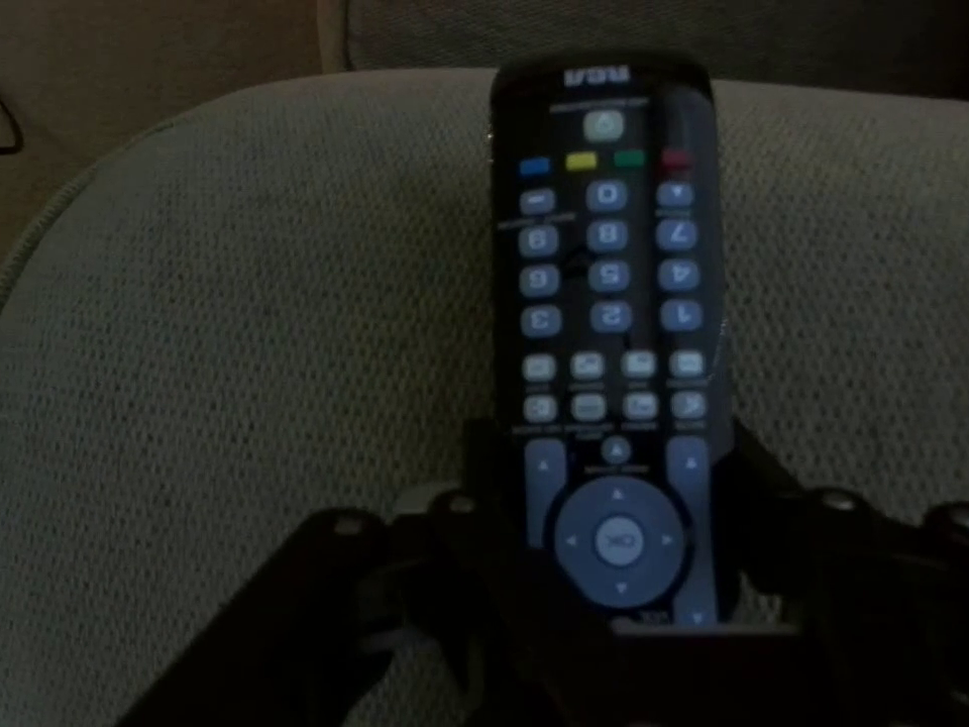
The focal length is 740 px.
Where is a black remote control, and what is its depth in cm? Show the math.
Position in the image: (613, 400)
Edge pixels: (495, 342), (725, 337)
Apparent size = sqrt((725 - 495)**2 + (342 - 337)**2) = 230 px
Real size ~ 4.8 cm
Depth = focal length * real size / apparent size = 740 * 4.8 / 230 = 15.4 cm
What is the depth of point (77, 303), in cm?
20.0
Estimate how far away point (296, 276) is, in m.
0.192
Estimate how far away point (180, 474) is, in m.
0.183
